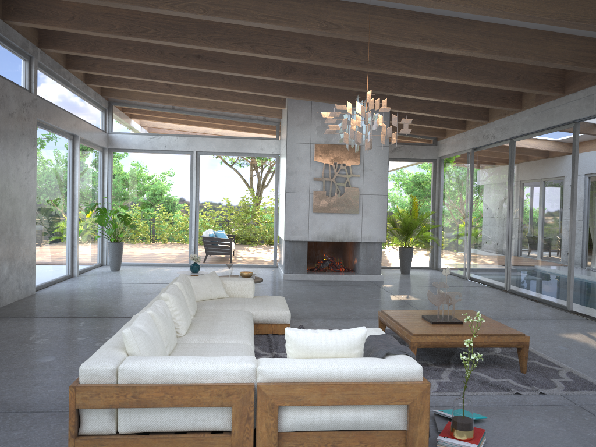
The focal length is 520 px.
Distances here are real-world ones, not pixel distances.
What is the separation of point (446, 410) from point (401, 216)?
823 centimetres

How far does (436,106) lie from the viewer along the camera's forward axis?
969 centimetres

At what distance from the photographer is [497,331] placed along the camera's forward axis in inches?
178

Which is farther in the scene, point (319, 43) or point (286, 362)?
point (319, 43)

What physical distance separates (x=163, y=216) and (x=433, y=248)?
6513mm

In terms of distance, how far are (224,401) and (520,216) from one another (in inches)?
296

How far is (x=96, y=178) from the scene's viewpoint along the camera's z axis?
37.4 ft

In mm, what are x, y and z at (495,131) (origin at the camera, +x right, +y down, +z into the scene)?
(3666, -1716, 9604)

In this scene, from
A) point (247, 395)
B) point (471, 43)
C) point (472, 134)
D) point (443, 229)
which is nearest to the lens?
point (247, 395)

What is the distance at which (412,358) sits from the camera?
3.11 metres

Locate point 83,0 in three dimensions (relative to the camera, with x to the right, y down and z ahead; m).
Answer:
(-2.38, -2.47, 5.73)

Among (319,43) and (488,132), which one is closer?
(319,43)

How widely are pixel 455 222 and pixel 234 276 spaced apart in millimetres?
6234

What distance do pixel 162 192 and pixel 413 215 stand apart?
5.77 m

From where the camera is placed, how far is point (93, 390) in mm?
2734

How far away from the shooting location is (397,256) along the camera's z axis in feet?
41.1

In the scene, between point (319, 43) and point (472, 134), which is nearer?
point (319, 43)

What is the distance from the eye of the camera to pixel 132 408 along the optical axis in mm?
2788

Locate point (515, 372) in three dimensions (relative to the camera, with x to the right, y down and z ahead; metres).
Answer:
(1.89, 1.30, 4.50)

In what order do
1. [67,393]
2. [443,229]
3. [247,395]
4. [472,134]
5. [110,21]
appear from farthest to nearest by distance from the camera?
[443,229] > [472,134] > [110,21] > [67,393] > [247,395]

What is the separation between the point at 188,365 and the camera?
2833 millimetres

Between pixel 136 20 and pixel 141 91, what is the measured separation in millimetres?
3542

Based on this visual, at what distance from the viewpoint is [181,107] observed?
1196cm
